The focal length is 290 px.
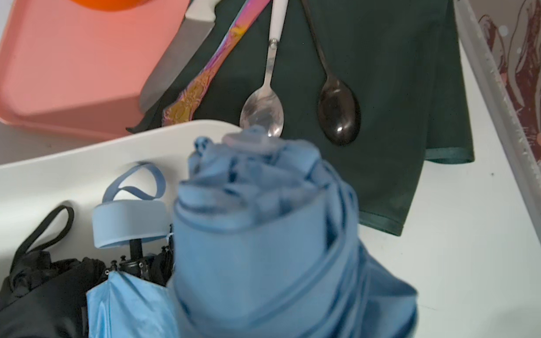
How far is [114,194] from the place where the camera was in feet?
0.61

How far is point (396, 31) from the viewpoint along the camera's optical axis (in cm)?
27.7

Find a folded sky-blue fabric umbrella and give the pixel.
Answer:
(265, 267)

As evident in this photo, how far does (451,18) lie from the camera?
0.29 m

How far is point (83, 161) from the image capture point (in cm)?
19.1

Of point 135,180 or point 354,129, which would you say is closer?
point 135,180

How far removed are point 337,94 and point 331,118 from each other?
0.02 m

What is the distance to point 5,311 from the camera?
0.17 m

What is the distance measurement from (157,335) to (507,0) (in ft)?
1.46

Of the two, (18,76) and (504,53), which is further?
(504,53)

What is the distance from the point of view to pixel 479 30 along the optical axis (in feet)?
1.22

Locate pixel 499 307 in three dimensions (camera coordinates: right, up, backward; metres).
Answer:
(0.189, -0.108, -0.259)

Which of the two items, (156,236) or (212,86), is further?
(212,86)

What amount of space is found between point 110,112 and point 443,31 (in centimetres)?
31.1

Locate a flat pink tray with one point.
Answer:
[64,62]

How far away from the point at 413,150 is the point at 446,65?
0.275ft

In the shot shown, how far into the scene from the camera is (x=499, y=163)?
28.7 cm

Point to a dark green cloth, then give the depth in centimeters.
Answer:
(373,48), 27.8 centimeters

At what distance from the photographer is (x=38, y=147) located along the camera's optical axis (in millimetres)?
246

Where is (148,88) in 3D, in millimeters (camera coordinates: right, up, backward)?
(-112, 69, -263)
